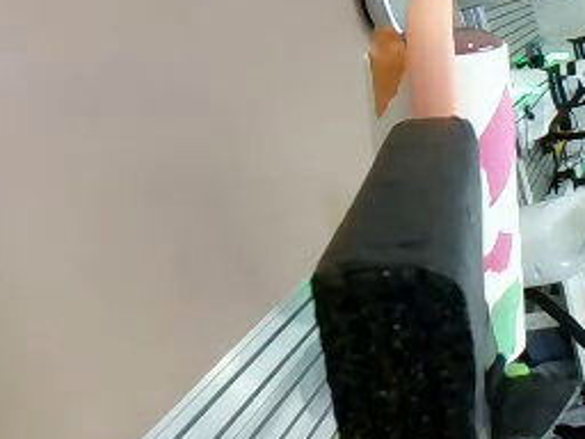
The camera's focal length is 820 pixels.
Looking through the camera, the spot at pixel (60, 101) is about 409mm away.
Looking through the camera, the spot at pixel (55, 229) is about 394mm away.
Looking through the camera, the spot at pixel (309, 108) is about 668mm away.
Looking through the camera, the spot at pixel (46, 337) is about 376mm away.
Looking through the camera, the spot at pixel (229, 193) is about 543mm away.
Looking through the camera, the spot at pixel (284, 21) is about 651mm away.
